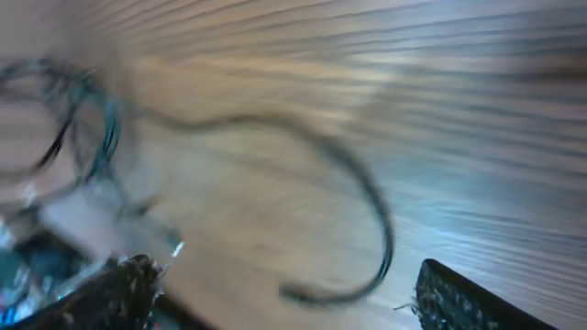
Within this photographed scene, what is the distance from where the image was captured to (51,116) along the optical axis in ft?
1.429

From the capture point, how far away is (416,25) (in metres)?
0.127

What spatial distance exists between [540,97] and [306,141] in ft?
0.376

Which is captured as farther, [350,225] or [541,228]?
[350,225]

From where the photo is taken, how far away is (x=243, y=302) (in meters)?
0.331

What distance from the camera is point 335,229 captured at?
0.675ft

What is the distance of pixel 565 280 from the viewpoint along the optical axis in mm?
136

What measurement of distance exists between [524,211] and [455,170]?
0.034 metres

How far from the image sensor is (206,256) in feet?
1.103

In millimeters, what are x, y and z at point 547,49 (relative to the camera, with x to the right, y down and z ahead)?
(94, -42, 108)

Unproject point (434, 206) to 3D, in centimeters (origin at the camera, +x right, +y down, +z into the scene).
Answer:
(7.6, 2.3, 15.7)

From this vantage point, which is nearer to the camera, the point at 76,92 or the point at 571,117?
the point at 571,117

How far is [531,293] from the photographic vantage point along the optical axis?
0.483 ft

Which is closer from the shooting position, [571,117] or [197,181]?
[571,117]

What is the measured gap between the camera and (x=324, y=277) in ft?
0.768

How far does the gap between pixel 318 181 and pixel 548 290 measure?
12.9cm

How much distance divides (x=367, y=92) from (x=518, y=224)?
0.094 metres
